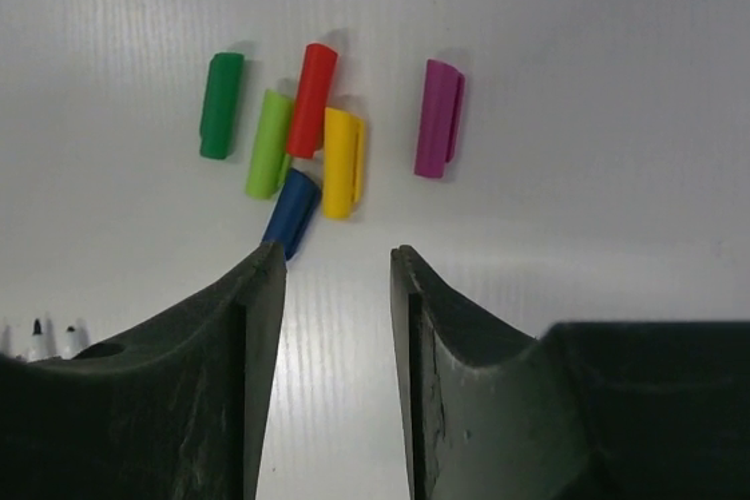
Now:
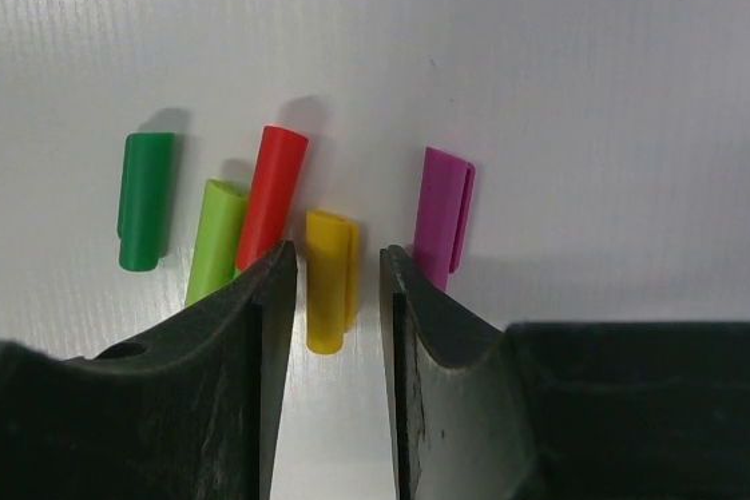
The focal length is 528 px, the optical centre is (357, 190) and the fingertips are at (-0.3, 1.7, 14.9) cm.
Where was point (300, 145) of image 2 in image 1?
[331, 57]
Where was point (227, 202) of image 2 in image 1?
[280, 103]
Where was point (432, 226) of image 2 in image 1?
[431, 121]
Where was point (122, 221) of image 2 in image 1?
[203, 124]
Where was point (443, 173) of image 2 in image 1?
[440, 79]
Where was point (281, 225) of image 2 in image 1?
[317, 119]
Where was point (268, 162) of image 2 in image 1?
[308, 71]
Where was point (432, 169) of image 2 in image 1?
[432, 76]
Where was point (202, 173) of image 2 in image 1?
[263, 87]
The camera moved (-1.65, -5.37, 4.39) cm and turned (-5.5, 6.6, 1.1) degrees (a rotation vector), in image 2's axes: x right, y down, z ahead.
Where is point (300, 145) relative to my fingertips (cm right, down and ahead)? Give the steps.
Same point in image 1: (331, 57)
Lens distortion: small
With the camera's turn undone = (331, 57) rotated by (5.5, -6.6, -1.1) degrees = (264, 1)
Shift in y = 1 - 145 = -144 px
Pixels from centre = 1 - 190 = -189 px
Depth = (focal length · move down - pixels from centre · move ahead) / shift = (528 · (-5.37) - (-189) · 4.39) / (-144) = (-2835.36 - (-829.71)) / (-144) = -2005.65 / (-144) = 13.9 cm
Right of the camera = (x - centre x) · depth / focal length = (300 - 357) · 13.9 / 528 = -1.5 cm
Down from the camera = (y - centre y) · depth / focal length = (145 - 190) · 13.9 / 528 = -1.2 cm
From the fingertips = (right, down, depth) - fingertips = (-1.5, -1.2, 13.9) - (-0.3, 1.7, 14.9) = (-1.2, -2.9, -1.0) cm
Between the fingers? no
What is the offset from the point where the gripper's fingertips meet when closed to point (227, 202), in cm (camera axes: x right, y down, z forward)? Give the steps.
Same point in image 1: (280, 103)
Lens distortion: small
With the camera's turn undone = (280, 103) rotated by (5.5, -6.6, -1.1) degrees = (212, 49)
Shift in y = 49 - 202 = -153 px
Pixels from centre = 49 - 190 = -141 px
Depth = (focal length · move down - pixels from centre · move ahead) / shift = (528 · (-5.37) - (-141) · 4.39) / (-153) = (-2835.36 - (-618.99)) / (-153) = -2216.37 / (-153) = 14.5 cm
Right of the camera = (x - centre x) · depth / focal length = (227 - 357) · 14.5 / 528 = -3.6 cm
Down from the camera = (y - centre y) · depth / focal length = (202 - 190) · 14.5 / 528 = 0.3 cm
From the fingertips = (right, down, depth) - fingertips = (-3.6, 0.3, 14.5) - (-0.3, 1.7, 14.9) = (-3.3, -1.4, -0.4) cm
Between the fingers? maybe
